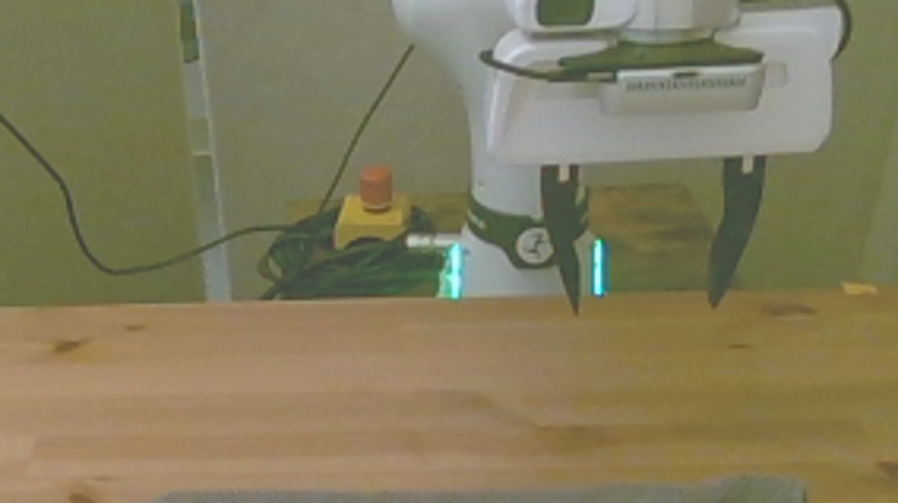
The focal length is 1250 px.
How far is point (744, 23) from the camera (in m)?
0.695
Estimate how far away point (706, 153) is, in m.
0.722
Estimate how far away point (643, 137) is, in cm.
71.8
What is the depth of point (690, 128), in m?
0.715
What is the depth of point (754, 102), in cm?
70.8
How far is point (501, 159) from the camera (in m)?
0.726
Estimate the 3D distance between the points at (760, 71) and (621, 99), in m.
0.078
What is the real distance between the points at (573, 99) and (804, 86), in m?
0.129
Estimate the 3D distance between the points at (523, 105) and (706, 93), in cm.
10.3
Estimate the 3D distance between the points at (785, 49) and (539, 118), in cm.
13.9
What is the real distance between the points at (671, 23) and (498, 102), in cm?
10.2
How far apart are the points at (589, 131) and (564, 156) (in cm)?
2.0
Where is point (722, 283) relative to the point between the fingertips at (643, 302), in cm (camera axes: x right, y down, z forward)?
4.4, -1.0, -1.9
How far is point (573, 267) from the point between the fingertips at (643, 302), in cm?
5.6
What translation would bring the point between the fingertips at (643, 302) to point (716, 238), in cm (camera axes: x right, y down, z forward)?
3.8, -3.7, -2.6
